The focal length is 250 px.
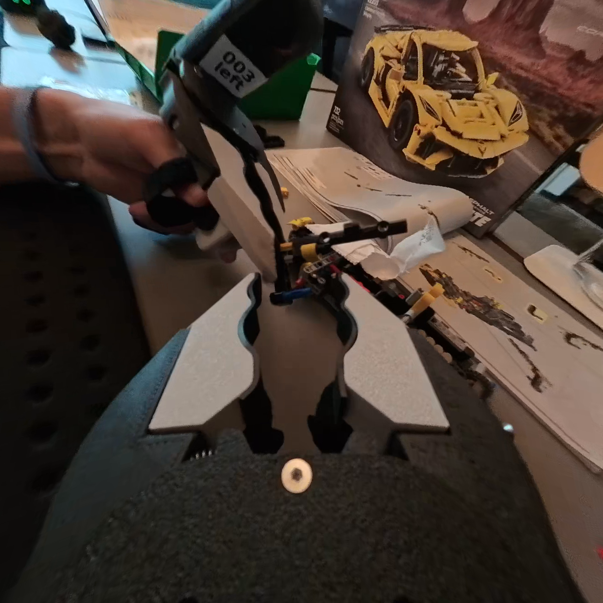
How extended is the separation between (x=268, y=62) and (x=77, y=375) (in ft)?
0.77

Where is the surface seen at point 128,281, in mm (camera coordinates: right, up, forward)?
(-137, 16, 200)

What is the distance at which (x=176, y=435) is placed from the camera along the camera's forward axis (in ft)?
0.20

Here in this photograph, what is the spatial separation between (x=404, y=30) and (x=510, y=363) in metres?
0.48

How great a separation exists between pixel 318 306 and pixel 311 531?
20.2 centimetres

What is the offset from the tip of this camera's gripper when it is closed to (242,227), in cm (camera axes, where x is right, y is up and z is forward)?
(-3.2, 2.7, -0.9)

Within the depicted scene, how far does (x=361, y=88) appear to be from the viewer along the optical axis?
45.3 centimetres

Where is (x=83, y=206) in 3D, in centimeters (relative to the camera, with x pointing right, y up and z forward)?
(-19.0, 8.3, 22.0)

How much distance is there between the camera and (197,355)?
3.24 inches

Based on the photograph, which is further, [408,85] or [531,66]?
[408,85]

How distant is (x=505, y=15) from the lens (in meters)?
0.30

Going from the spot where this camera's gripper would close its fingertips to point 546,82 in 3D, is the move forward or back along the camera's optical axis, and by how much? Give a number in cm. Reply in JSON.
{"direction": "forward", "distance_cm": 14.0}

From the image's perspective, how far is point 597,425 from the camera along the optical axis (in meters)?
0.23

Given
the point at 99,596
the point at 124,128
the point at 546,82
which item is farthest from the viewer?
the point at 546,82

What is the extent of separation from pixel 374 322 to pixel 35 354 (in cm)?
18.5

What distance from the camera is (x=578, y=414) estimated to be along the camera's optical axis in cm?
23.4

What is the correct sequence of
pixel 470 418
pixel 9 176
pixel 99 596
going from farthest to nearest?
pixel 9 176 → pixel 470 418 → pixel 99 596

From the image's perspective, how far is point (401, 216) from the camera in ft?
0.98

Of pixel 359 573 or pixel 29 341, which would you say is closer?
pixel 359 573

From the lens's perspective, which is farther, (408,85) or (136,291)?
(408,85)

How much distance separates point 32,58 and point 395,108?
1.968ft

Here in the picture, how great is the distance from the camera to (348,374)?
0.248 feet

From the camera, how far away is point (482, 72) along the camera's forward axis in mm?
328

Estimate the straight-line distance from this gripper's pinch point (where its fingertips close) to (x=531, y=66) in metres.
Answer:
0.40

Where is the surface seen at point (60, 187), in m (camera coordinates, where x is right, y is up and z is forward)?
(-0.217, 0.103, 0.227)

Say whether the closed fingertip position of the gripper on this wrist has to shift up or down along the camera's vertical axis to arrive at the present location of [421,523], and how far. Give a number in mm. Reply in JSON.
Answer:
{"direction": "down", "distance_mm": 53}

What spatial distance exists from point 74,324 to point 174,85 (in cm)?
15.5
